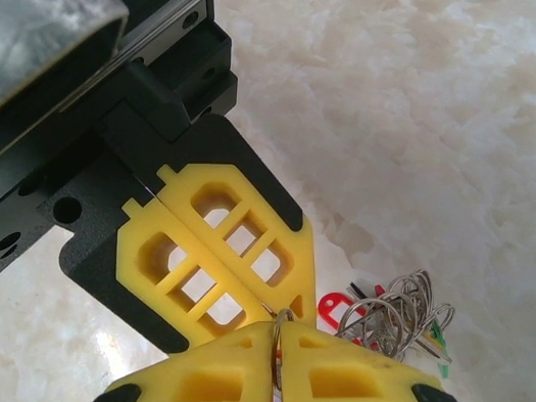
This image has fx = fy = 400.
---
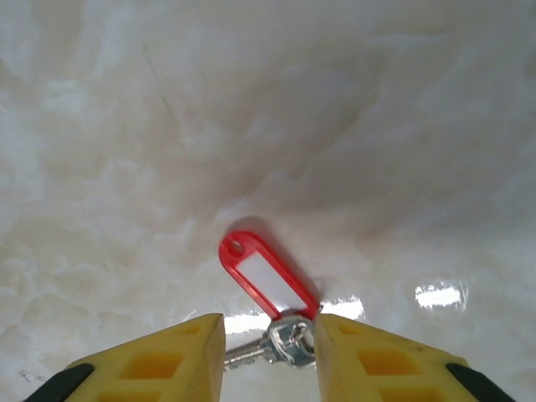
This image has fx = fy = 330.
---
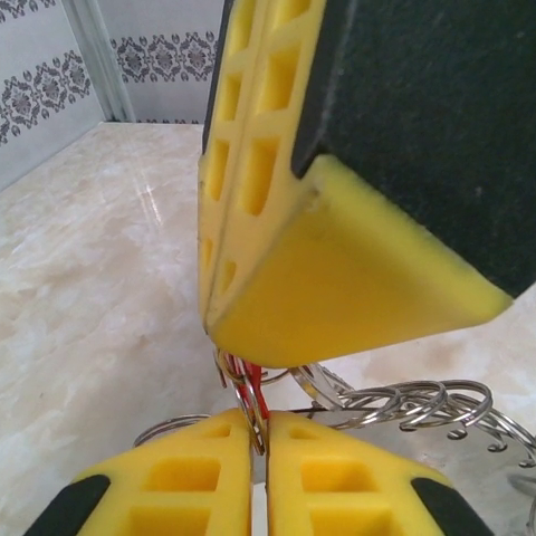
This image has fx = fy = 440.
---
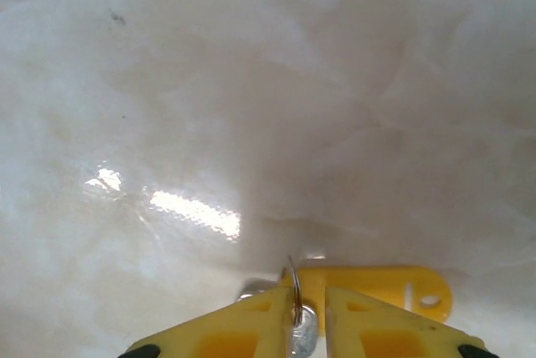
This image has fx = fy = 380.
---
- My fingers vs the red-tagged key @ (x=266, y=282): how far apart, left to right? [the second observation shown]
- Best guess: 1 millimeter left.
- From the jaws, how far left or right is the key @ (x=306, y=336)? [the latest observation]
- 1 millimeter left to line up with the key @ (x=306, y=336).
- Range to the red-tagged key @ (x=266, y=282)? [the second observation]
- It's roughly 130 millimeters from the lens.
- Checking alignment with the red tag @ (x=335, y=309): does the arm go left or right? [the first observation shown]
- The answer is right.
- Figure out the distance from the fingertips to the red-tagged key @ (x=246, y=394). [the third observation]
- It measures 10 millimeters.
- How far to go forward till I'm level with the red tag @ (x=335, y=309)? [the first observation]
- Something like 145 millimeters.
